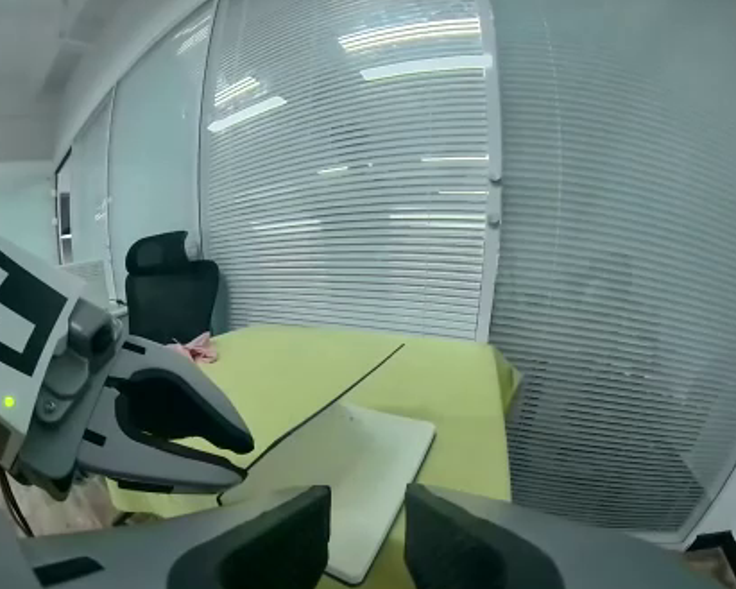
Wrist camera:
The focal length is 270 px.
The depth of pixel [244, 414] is 13.1 in.
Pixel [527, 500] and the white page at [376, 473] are 33.4 in apart.
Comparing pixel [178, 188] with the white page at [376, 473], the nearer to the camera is the white page at [376, 473].
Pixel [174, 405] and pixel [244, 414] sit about 7.9 in from each other.
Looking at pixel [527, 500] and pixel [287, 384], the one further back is pixel [527, 500].
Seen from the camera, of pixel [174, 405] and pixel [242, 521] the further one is pixel [174, 405].
